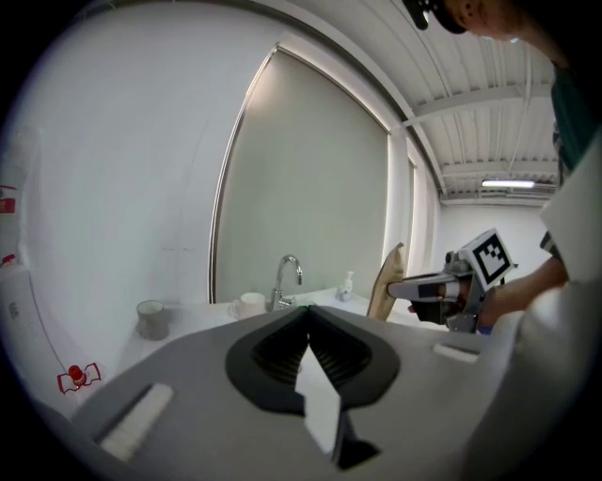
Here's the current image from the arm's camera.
[request] Estimate how far from the lens point 239,314 is. I need it in centimetres. No need to be exact. Number only.
[reply] 44
[request] Give me the range from the camera to point 251,147. I need it in centimetres. No need to be exact. Number only.
[reply] 61
[request] Quick one: point 218,164 or point 218,202, which is farther out from the camera?
[reply] point 218,202
[request] Checking: how far is point 206,275 from my camera right now? I need it in centimetres. No need to be exact. Number only.
[reply] 43
[request] Let me know the depth of point 210,120. I need it in centimetres. No need to be exact. Number only.
[reply] 37
[request] Depth estimate for point 388,160, please. I need it in centimetres. No need to be exact. Number only.
[reply] 143
[request] Estimate, in the real 3D scene, the distance from point 218,164 to point 218,202. I need it in centimetres. No need to be exact. Number only.
[reply] 19
